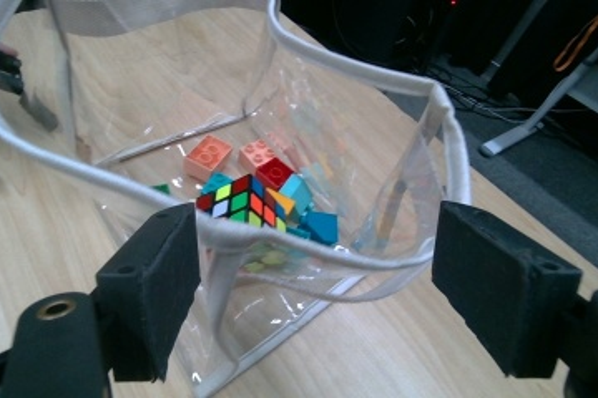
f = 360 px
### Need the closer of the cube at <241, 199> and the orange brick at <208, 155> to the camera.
the cube

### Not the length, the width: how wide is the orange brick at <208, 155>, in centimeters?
Best guess: 5.4 centimeters.

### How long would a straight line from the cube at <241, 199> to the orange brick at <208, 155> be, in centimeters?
Roughly 11.2 centimeters.

